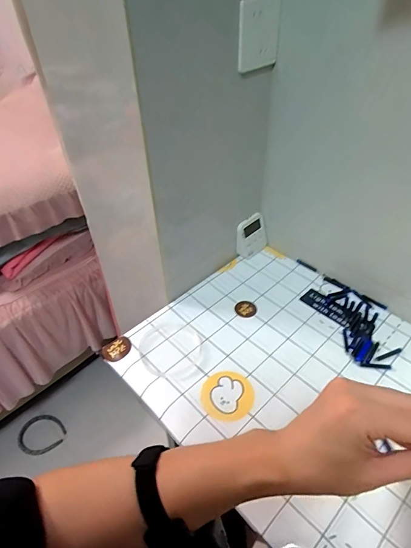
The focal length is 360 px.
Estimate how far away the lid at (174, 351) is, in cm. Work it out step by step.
Endpoints: (138, 351), (202, 351)
Real span ≈ 10.5 cm
Apparent span = 202 - 138 = 64 px
Depth = focal length · real span / apparent span = 360 · 10.5 / 64 = 59.1 cm
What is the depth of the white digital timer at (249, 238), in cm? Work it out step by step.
Endpoints: (253, 214), (252, 256)
Real span ≈ 8.9 cm
Apparent span = √((253 - 252)² + (256 - 214)²) = 42 px
Depth = focal length · real span / apparent span = 360 · 8.9 / 42 = 76.3 cm
